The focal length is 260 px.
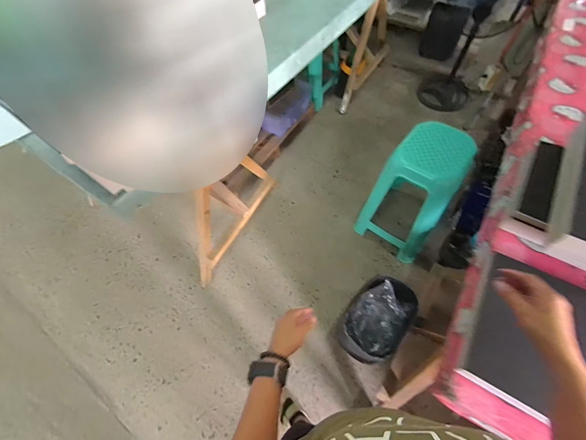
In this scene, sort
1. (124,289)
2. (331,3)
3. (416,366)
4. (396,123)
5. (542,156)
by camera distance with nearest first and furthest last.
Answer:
(542,156)
(416,366)
(331,3)
(124,289)
(396,123)

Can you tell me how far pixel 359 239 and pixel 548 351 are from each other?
1179mm

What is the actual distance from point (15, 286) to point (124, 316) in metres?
0.745

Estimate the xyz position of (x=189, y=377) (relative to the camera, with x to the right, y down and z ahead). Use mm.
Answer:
(-481, 730, 1212)

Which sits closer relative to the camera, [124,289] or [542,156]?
[542,156]

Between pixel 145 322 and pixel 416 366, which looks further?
pixel 145 322

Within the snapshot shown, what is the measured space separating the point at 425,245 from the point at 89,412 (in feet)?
5.879

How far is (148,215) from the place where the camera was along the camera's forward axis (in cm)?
169.6

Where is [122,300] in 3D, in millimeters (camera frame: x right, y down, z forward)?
(-935, 437, 1429)

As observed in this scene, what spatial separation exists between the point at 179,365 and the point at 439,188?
1.402 m

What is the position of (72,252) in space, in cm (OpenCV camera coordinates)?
(-135.4, 20.2, 160.1)

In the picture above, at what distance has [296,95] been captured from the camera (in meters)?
1.761

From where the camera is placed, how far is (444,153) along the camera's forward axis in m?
1.067

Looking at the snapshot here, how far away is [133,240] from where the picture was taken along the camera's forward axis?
1.623 meters

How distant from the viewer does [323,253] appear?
4.956 feet

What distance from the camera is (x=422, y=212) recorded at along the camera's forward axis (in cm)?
115.6

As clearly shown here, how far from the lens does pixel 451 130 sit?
113.1 cm

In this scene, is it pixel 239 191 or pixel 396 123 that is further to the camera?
pixel 396 123

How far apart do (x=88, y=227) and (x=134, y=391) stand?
40.47 inches

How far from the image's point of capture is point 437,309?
1.177 meters

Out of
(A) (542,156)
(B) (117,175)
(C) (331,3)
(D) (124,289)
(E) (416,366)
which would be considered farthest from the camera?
(D) (124,289)

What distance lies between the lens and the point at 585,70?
2.892ft

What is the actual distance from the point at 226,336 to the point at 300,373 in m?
0.396
